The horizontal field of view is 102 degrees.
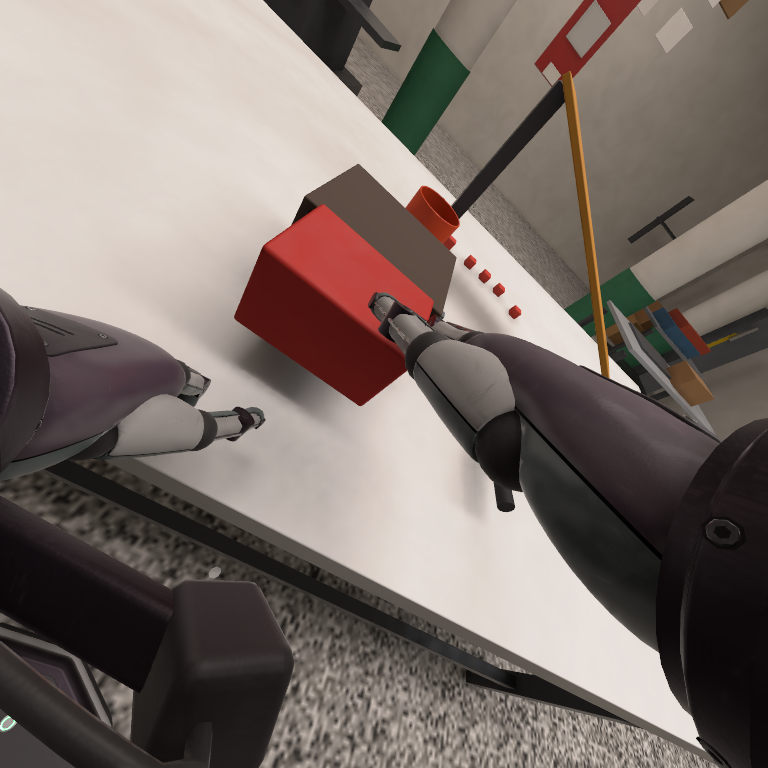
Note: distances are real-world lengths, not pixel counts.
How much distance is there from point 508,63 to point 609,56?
1.553 metres

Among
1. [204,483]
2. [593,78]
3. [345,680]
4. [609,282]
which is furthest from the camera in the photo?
[593,78]

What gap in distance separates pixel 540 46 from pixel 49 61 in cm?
766.2

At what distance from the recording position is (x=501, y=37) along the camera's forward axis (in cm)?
519.5

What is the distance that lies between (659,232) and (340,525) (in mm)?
8966

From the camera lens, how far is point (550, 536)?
6.5 centimetres

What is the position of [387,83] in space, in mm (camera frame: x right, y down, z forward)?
(59, -5034, 5214)

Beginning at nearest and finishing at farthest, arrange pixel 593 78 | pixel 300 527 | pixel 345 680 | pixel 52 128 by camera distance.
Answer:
pixel 300 527, pixel 52 128, pixel 345 680, pixel 593 78

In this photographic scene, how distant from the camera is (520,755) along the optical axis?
1201mm

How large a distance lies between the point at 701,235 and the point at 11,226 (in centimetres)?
438.0

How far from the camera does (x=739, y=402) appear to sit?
4.941 m

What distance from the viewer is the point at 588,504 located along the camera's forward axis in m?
0.056

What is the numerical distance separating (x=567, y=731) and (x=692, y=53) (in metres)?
8.445

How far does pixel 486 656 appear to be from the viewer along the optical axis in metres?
1.314

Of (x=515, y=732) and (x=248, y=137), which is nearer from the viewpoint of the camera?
(x=248, y=137)

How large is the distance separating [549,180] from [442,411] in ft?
26.787

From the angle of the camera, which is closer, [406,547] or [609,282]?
[406,547]

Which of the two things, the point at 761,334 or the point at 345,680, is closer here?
the point at 345,680

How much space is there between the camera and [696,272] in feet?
9.882

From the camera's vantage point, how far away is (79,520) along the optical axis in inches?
31.95

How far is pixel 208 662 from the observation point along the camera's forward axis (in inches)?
1.72

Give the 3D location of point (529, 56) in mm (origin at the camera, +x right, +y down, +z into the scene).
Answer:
(2457, -5530, 5255)

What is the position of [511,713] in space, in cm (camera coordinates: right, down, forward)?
(51.6, 133.4, 126.0)
